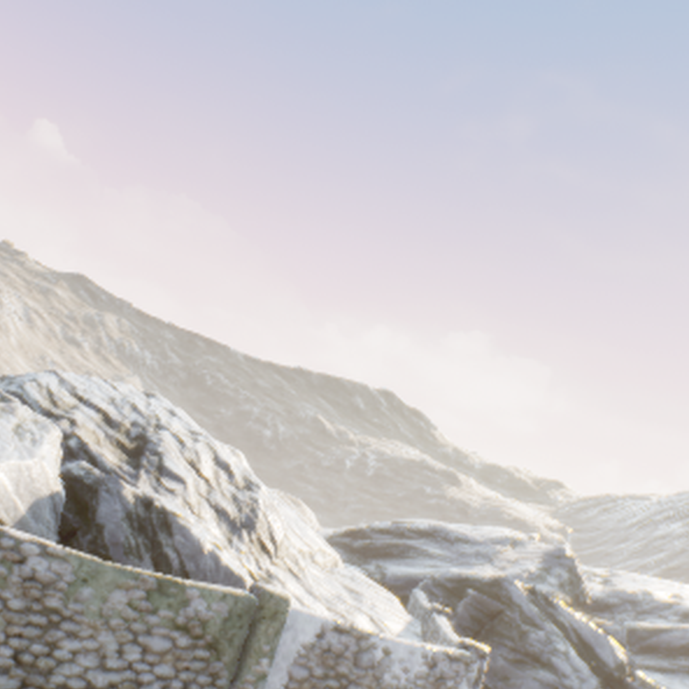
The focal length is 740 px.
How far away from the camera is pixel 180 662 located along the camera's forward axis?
14166 millimetres

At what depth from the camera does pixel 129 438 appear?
924 inches

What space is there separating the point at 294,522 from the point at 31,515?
712 inches

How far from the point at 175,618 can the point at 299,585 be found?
912 cm

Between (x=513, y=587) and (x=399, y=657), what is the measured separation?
42.3 ft

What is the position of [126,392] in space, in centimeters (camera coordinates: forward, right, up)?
(2788, -839, -177)

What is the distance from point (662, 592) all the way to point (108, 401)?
2942 cm

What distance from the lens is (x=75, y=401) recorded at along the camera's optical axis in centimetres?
2337

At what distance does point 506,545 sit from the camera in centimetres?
3702

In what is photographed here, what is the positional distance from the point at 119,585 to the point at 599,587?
3295 cm

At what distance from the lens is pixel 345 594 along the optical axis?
987 inches

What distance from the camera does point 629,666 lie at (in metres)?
28.8

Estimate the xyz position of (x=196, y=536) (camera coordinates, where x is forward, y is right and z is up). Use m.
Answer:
(17.28, -3.49, -4.38)

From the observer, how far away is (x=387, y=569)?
3335cm

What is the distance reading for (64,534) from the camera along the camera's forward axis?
54.3 feet

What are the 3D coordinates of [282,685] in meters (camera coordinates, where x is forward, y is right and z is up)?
(15.38, -1.33, -6.76)

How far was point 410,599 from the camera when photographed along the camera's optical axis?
29899 millimetres
